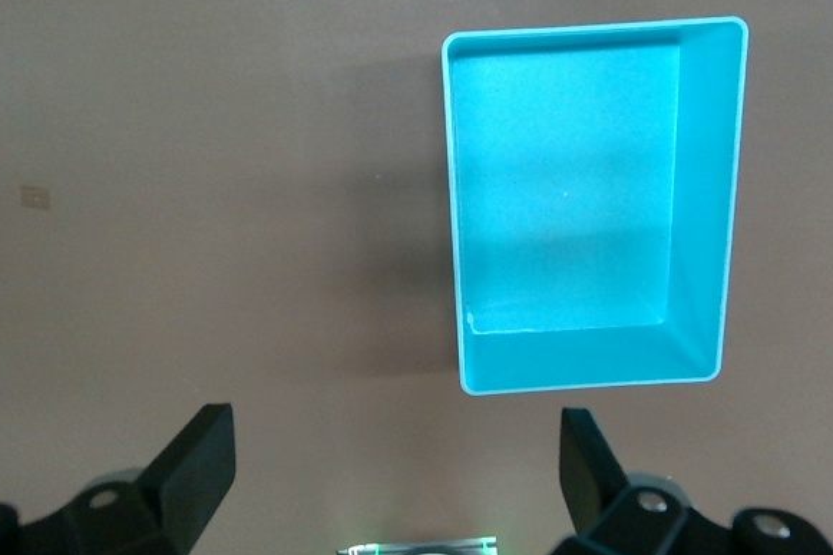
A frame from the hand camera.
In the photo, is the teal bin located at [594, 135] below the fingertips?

No

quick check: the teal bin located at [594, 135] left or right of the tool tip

Right

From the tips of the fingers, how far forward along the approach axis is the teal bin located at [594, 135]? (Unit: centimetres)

39.8 centimetres

